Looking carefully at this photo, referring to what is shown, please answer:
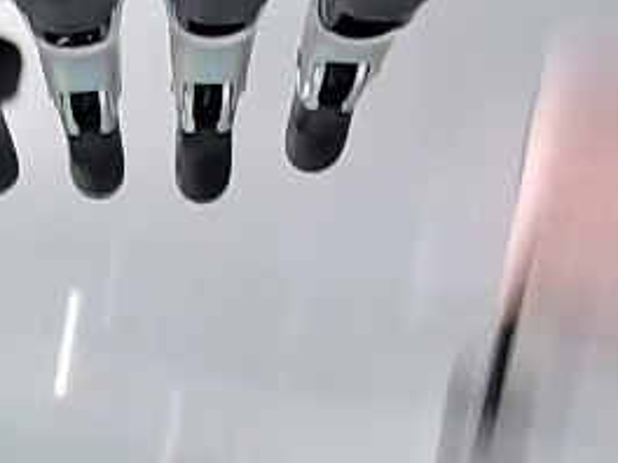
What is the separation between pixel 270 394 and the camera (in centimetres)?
66.8

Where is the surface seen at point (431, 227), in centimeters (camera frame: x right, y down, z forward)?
(11.1, 0.0, 74.6)

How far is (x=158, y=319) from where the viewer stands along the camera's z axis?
740mm

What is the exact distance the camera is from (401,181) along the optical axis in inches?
31.20

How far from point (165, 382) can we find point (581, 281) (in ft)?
1.208

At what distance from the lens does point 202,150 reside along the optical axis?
198mm

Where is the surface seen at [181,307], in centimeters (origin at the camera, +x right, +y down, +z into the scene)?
(-12.8, 7.5, 74.3)

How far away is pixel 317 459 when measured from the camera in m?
0.623

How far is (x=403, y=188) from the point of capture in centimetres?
78.5

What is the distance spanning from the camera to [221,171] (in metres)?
0.209

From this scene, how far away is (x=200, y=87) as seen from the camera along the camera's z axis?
0.175 m

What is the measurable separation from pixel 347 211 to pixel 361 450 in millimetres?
259

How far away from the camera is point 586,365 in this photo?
2.097 feet

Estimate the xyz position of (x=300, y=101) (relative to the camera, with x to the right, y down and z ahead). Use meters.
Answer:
(-0.003, -0.030, 0.182)
